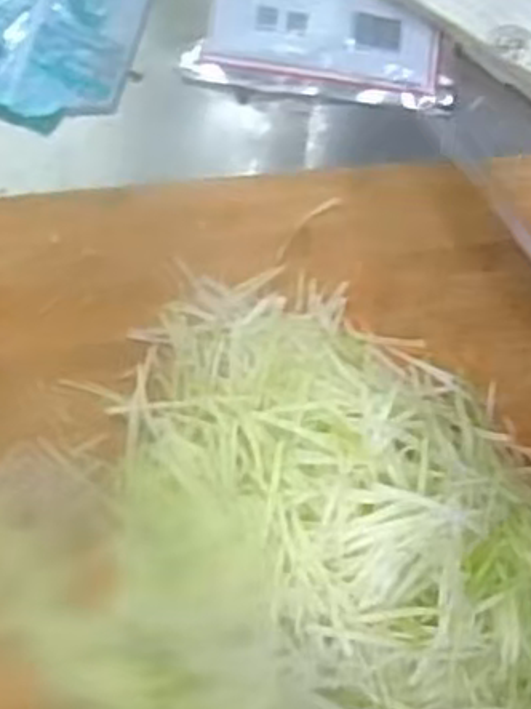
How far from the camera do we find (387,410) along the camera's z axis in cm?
52.5

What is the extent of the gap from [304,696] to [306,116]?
362 millimetres

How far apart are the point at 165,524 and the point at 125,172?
242 mm

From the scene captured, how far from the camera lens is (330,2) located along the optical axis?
2.186ft

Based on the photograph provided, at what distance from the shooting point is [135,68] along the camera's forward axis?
0.661 meters

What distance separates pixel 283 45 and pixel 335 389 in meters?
0.243

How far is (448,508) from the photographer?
49.4cm

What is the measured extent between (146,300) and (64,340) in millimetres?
52

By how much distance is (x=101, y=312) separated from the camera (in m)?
0.599

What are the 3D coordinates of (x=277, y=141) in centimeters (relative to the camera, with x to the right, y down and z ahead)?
(0.8, -13.4, 66.8)

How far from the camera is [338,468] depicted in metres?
0.511

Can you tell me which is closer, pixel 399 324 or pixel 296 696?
pixel 296 696

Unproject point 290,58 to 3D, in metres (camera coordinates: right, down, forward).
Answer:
(0.016, -0.184, 0.664)

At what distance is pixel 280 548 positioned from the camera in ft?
1.619

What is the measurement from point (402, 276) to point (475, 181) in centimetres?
7.6

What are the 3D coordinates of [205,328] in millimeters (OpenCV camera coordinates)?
(-35, -14, 595)

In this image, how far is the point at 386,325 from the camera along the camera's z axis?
60.8 centimetres

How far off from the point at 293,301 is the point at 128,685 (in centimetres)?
23.7

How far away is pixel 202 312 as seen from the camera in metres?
0.597
